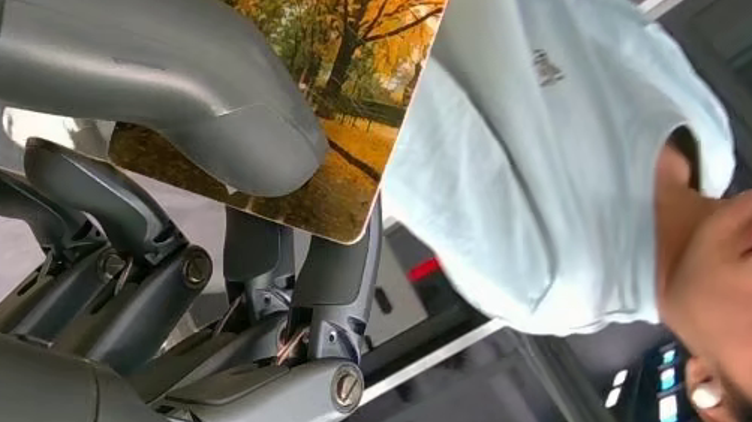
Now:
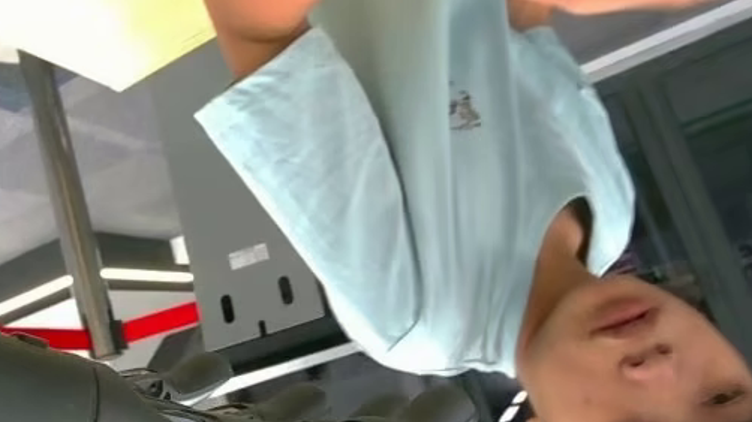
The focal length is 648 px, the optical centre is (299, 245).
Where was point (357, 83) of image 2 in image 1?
[436, 62]
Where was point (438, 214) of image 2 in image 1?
[549, 169]
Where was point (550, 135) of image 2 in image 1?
[631, 75]
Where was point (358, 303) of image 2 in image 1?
[490, 273]
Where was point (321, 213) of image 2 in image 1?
[433, 193]
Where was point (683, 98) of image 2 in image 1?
[721, 34]
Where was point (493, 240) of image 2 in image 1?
[605, 186]
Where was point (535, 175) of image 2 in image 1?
[629, 116]
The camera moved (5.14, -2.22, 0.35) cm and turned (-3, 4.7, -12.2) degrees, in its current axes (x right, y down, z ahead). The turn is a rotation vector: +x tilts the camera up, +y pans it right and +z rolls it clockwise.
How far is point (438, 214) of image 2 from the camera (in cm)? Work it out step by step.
In image 1: (549, 169)
Lens distortion: small
Corrected for the turn = (549, 169) rotated by (3, -4.7, 12.2) degrees = (505, 185)
Disparity in x = 505 - 438 = 67 px
Pixels from centre = 505 - 299 = 206 px
Depth = (focal length * move right - pixels from centre * move ahead) / disparity = (648 * 5.14 - 206 * 0.35) / 67 = (3330.72 - 72.1) / 67 = 3258.62 / 67 = 48.6 cm
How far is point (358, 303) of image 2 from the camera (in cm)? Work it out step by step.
In image 1: (490, 273)
Lens distortion: small
Corrected for the turn = (490, 273) rotated by (3, -4.7, 12.2) degrees = (427, 272)
Disparity in x = 427 - 358 = 69 px
Pixels from centre = 427 - 299 = 128 px
Depth = (focal length * move right - pixels from centre * move ahead) / disparity = (648 * 5.14 - 128 * 0.35) / 69 = (3330.72 - 44.8) / 69 = 3285.92 / 69 = 47.6 cm
